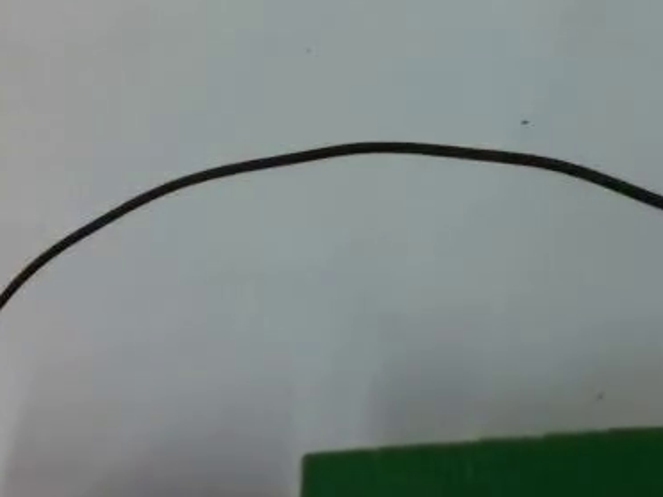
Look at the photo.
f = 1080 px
Operator: what is distance between point [466, 339] and point [86, 125]
Options: 38 centimetres | 9 centimetres | 19 centimetres | 4 centimetres
Robot: 9 centimetres
Operator: Guess how far point [328, 109] is from the lens.
Options: 11 centimetres | 21 centimetres | 40 centimetres | 74 centimetres
Robot: 21 centimetres
Operator: depth of point [11, 383]
Options: 2 centimetres | 10 centimetres | 21 centimetres | 5 centimetres
Robot: 21 centimetres
Operator: Hey, which is nearer the camera, point [271, 16] or point [626, 269]?
Options: point [271, 16] | point [626, 269]
Robot: point [626, 269]
Operator: Depth reading at point [248, 328]?
Options: 20 centimetres | 29 centimetres | 61 centimetres | 42 centimetres
Robot: 20 centimetres
Operator: Can you tell if point [466, 339] is more than 9 centimetres away from the camera?
Options: Yes | No
Robot: Yes
Operator: Distance of point [86, 125] from the lens?
Options: 23 centimetres | 33 centimetres
Robot: 23 centimetres
